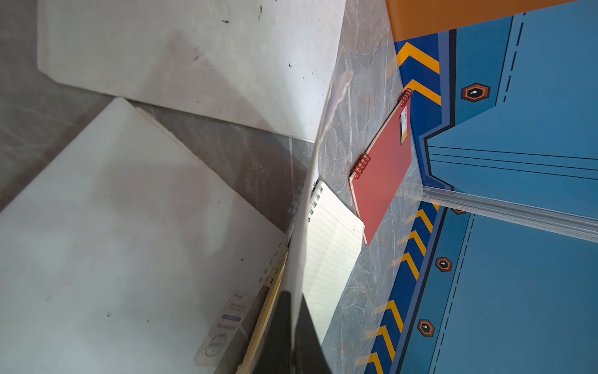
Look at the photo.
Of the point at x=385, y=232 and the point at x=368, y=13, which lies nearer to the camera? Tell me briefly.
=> The point at x=368, y=13, it seems.
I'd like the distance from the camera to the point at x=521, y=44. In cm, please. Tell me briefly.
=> I'd say 31.2 centimetres.
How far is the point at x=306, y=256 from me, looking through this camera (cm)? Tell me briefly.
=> 27.4 centimetres, roughly.
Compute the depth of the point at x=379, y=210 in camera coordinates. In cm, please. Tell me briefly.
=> It's roughly 44.5 centimetres from the lens.
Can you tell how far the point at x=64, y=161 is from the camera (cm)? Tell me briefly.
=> Approximately 10.6 centimetres.
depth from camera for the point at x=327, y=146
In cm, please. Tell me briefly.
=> I'd estimate 27.0 centimetres.
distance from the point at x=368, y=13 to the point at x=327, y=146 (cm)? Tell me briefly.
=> approx 18.1 centimetres
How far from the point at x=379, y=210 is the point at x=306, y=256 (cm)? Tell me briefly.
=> Looks like 24.2 centimetres.
